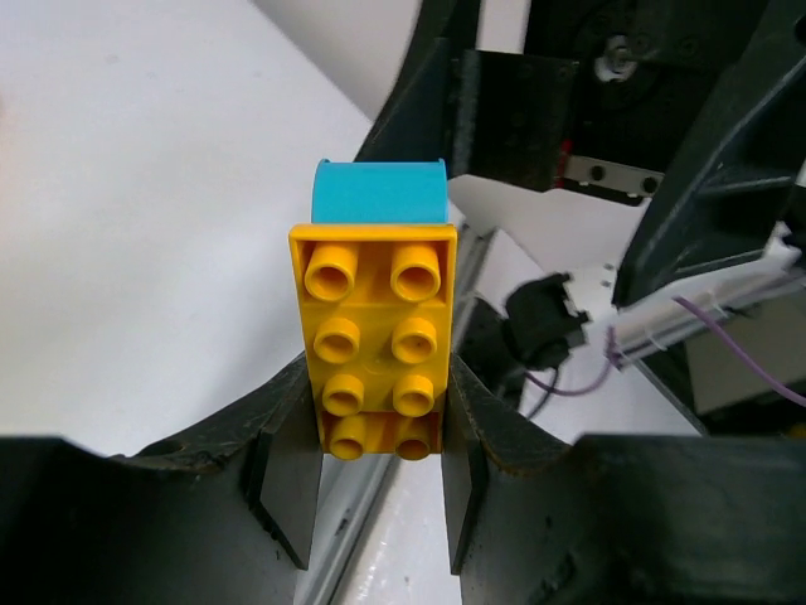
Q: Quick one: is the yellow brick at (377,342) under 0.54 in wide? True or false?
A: False
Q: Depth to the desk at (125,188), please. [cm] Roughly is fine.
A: Looks like 42 cm.
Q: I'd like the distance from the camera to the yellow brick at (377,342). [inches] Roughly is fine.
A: That's 4 in.
